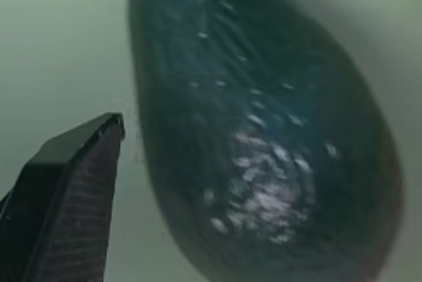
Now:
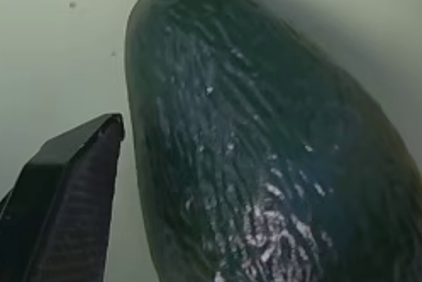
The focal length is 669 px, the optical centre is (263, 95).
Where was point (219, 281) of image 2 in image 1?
[208, 196]
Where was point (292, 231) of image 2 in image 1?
[272, 155]
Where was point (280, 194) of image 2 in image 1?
[262, 123]
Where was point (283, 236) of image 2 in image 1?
[265, 160]
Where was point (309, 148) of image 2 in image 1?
[287, 86]
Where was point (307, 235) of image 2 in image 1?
[286, 159]
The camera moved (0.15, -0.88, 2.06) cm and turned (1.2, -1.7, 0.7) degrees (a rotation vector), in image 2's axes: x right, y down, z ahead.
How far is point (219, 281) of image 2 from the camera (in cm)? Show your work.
Match in image 1: (208, 196)
Lens distortion: small
Without the rotation = (208, 196) rotated by (-1.2, 1.7, -0.7) degrees = (229, 211)
Parallax in y = 211 - 281 = -70 px
Pixels from centre = 211 - 95 = 116 px
Depth = (focal length · move down - pixels from centre · move ahead) / parallax = (669 · (-0.88) - 116 · 2.06) / (-70) = (-588.72 - 238.96) / (-70) = -827.68 / (-70) = 11.8 cm
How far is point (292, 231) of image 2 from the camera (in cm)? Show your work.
Match in image 1: (272, 155)
Lens distortion: small
Without the rotation = (272, 155) rotated by (-1.2, 1.7, -0.7) degrees = (293, 169)
Parallax in y = 169 - 231 = -62 px
Pixels from centre = 169 - 95 = 74 px
Depth = (focal length · move down - pixels from centre · move ahead) / parallax = (669 · (-0.88) - 74 · 2.06) / (-62) = (-588.72 - 152.44) / (-62) = -741.16 / (-62) = 12.0 cm
